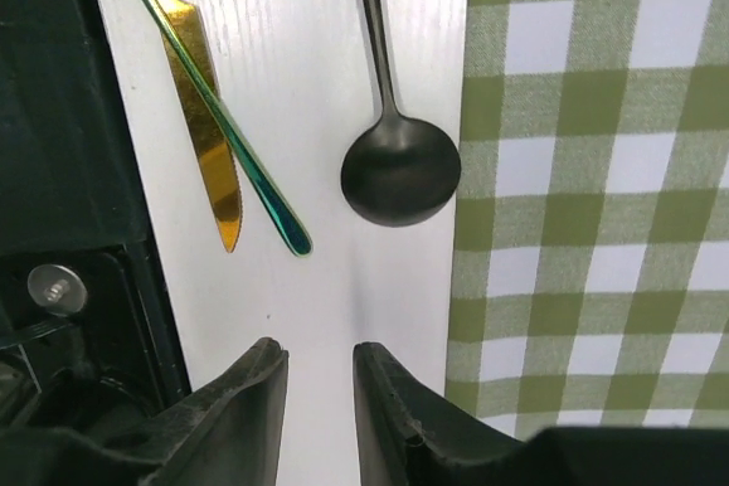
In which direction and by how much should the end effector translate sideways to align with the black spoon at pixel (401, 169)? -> Right by 0.032 meters.
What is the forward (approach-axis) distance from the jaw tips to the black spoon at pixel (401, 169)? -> About 0.081 meters.
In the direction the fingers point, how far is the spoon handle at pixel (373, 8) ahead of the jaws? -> About 0.112 meters.
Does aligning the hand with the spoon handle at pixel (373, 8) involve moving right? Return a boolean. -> True
